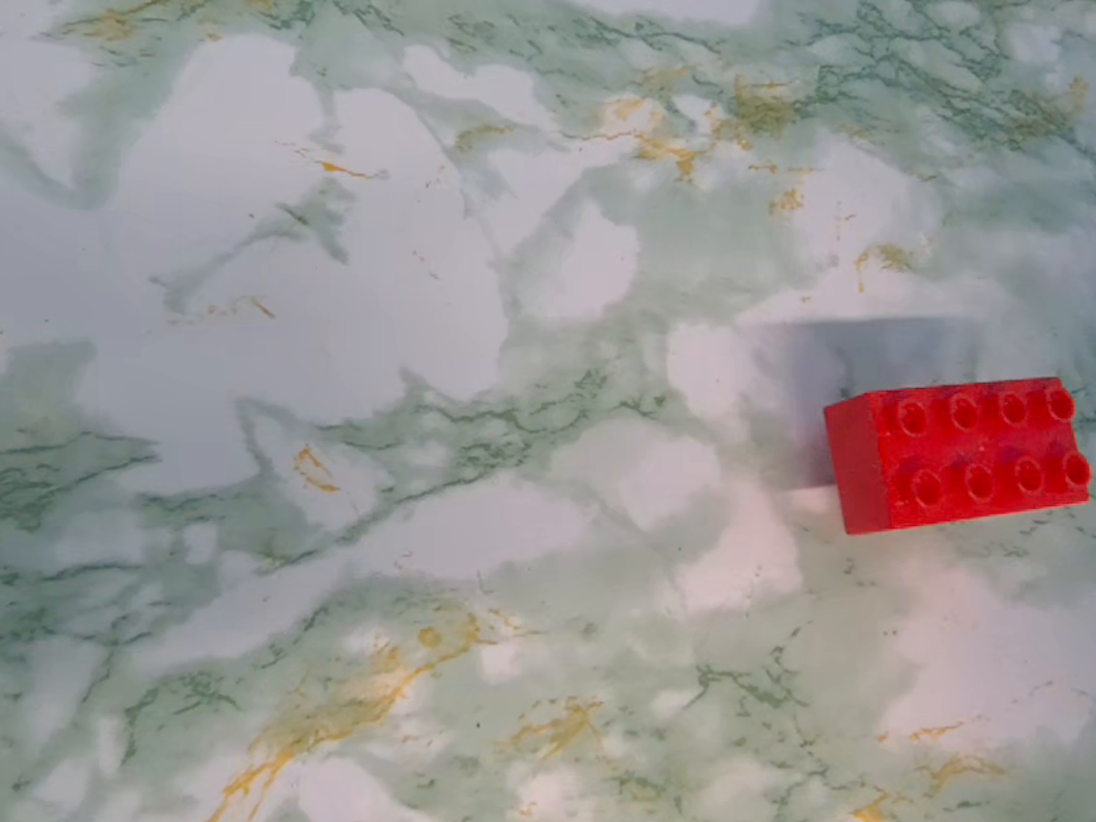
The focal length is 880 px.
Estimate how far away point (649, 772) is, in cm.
21.5
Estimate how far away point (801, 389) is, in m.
0.255
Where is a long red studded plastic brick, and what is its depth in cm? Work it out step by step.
Location: (938, 455)
Endpoints: (834, 467), (1074, 435)
Span in the image = sqrt((1074 - 834)^2 + (467 - 435)^2) = 242 px
Physical span: about 6.5 cm
Distance from the camera = focal length * physical span / span in the image = 880 * 6.5 / 242 = 23.6 cm
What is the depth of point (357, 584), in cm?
20.3
